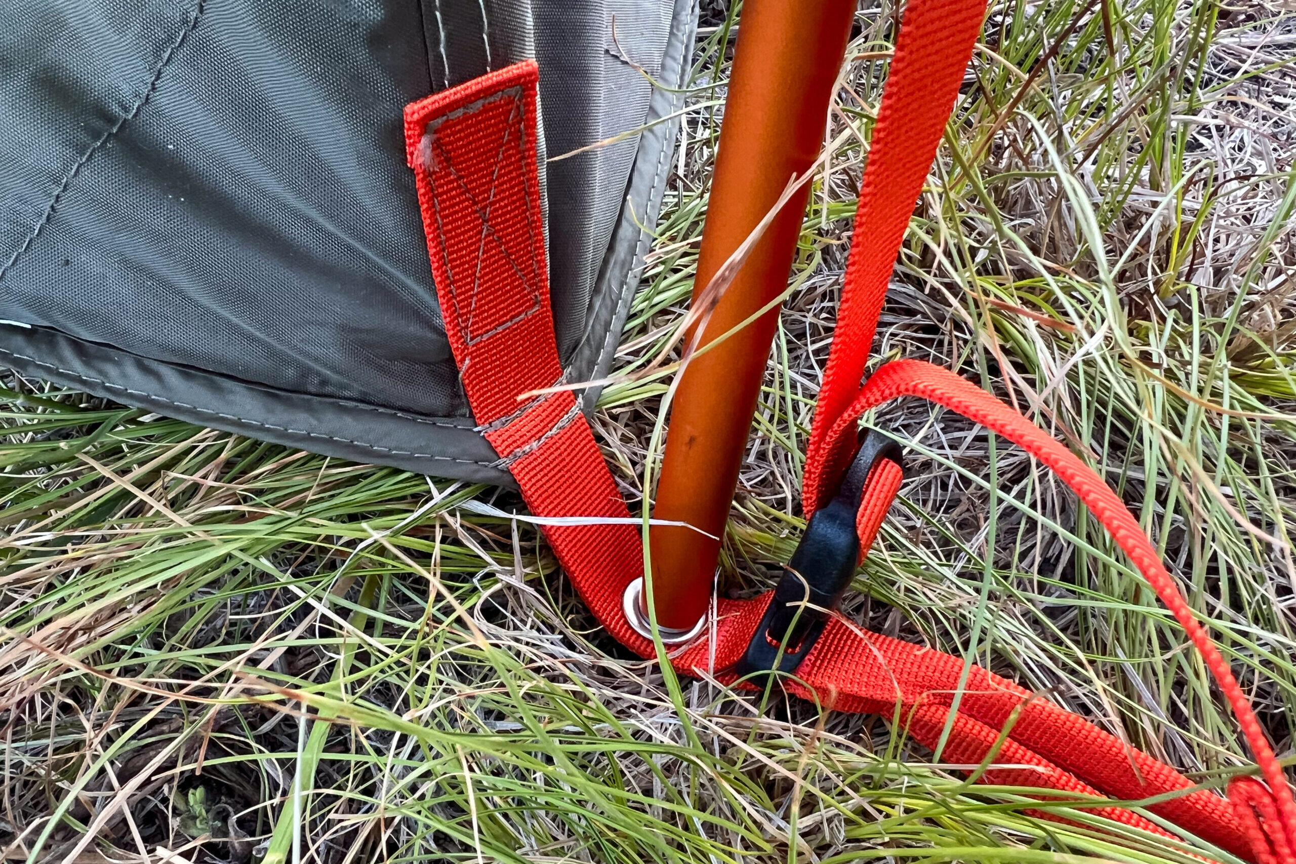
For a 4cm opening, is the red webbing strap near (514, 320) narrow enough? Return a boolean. True
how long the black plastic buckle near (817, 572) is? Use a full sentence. Measured along its longest side, the black plastic buckle near (817, 572) is about 4.8cm.
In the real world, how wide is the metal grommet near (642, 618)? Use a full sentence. The breadth of the metal grommet near (642, 618) is about 1.6cm.
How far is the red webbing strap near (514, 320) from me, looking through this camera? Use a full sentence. The camera's distance to the red webbing strap near (514, 320) comes out to 18.3cm.
